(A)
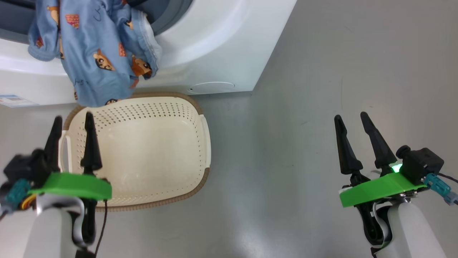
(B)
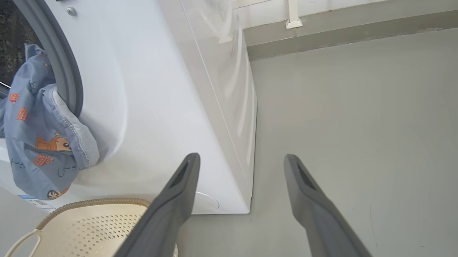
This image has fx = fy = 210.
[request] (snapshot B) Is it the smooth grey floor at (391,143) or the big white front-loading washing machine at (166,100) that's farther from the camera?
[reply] Farther: the smooth grey floor
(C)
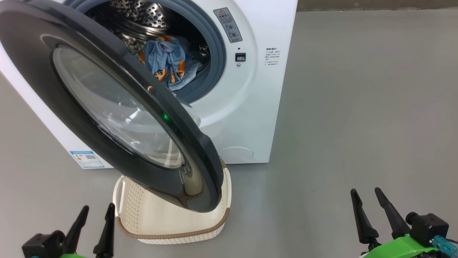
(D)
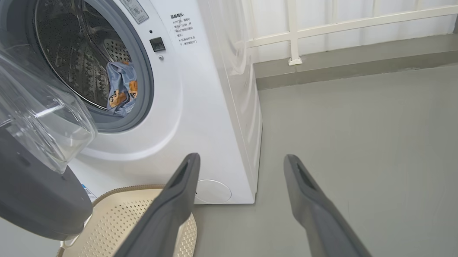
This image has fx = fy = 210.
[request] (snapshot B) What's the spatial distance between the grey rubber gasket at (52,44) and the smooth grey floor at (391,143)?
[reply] It comes to 59.6 cm.
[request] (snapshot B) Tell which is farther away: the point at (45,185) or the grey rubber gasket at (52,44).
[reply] the point at (45,185)
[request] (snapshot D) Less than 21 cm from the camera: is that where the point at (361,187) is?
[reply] Nope.
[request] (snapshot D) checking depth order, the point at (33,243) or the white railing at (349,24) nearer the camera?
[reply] The point at (33,243).
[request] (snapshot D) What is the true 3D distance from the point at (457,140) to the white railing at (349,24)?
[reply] About 66.4 cm.
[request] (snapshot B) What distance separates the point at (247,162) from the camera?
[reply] It's 43.2 cm away.
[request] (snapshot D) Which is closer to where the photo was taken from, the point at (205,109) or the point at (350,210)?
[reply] The point at (205,109), I think.
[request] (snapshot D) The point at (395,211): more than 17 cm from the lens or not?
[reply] Yep.
